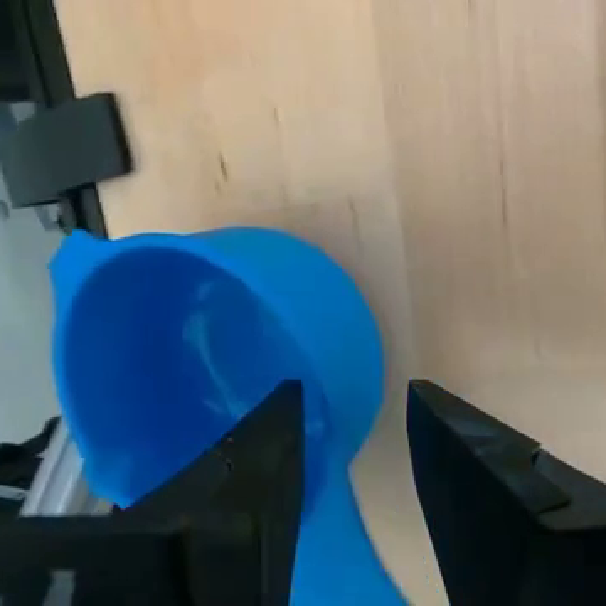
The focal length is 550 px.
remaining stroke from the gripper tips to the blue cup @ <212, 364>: 6 cm
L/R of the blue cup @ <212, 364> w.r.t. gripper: left
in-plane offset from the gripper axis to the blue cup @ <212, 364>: 4 cm left and 2 cm down
